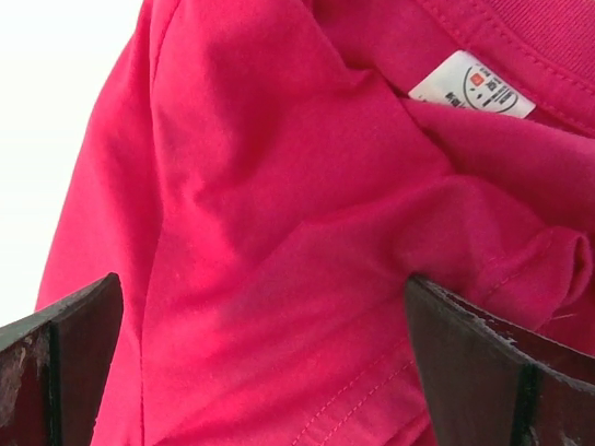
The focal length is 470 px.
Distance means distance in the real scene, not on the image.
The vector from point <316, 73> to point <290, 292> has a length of 6.7 centimeters.
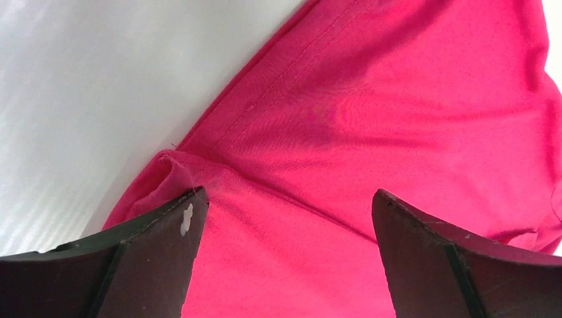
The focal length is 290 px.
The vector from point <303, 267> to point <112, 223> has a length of 13.3 centimeters.
